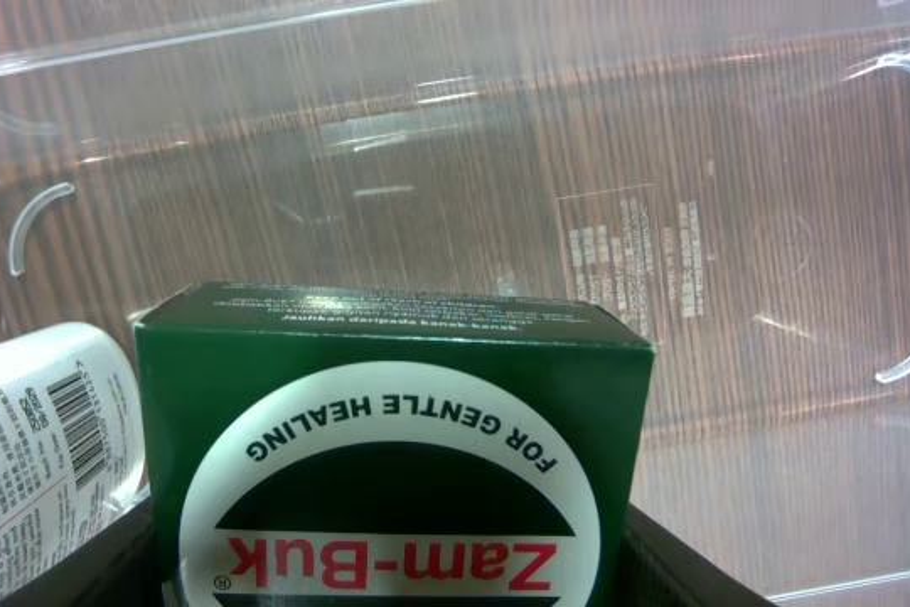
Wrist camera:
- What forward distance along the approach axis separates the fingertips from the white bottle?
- Approx. 15 mm
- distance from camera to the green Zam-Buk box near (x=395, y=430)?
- Approx. 68 mm
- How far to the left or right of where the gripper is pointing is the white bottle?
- 80 mm left
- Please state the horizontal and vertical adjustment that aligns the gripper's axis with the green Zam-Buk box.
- 0 mm left, 28 mm up
